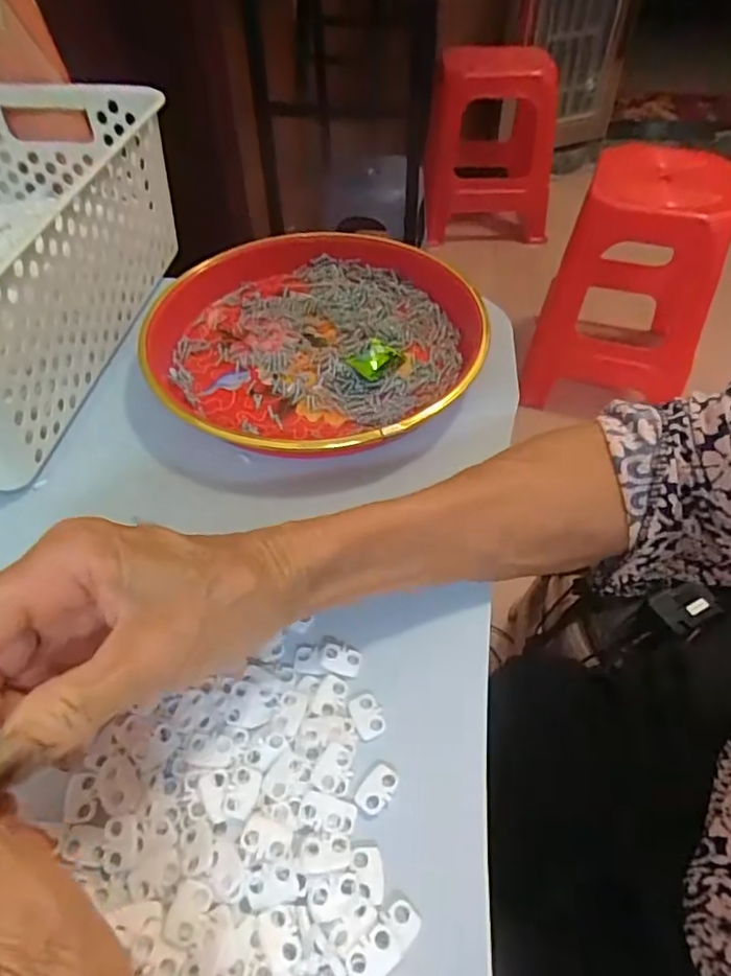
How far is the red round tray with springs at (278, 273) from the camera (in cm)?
39.8
